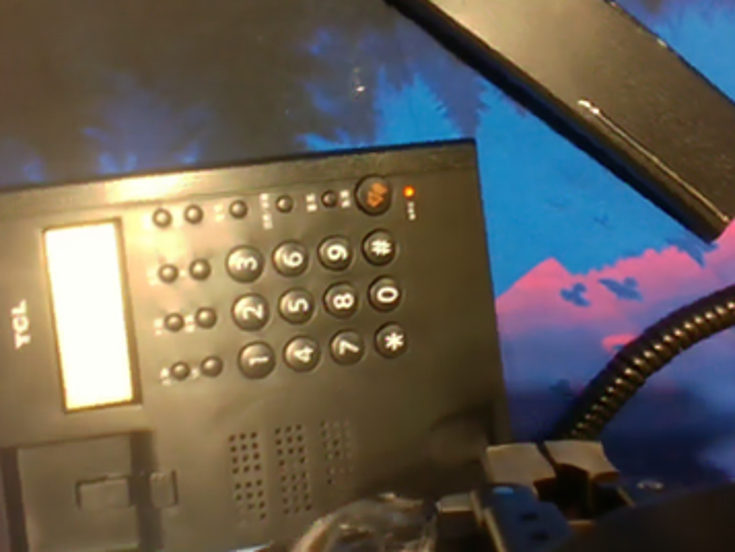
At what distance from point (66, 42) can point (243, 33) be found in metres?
0.046

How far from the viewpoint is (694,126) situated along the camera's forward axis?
232 mm

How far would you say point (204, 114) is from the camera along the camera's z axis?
9.63 inches

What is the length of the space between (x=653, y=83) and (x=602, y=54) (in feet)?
0.048

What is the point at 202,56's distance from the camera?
24.5 centimetres

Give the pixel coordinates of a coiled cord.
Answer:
(698,330)

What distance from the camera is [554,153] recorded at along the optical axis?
0.245 metres

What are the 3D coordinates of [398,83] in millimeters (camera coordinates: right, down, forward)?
(8, -51, 245)

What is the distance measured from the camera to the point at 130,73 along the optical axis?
245 millimetres

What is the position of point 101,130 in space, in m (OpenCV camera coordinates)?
(-0.069, -0.038, 0.245)

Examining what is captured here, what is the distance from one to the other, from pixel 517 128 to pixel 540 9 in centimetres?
3.1

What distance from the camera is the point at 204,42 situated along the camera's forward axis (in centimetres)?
24.4

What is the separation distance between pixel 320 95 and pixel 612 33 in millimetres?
76

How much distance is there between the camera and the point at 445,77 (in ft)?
0.802

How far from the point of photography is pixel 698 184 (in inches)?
9.17
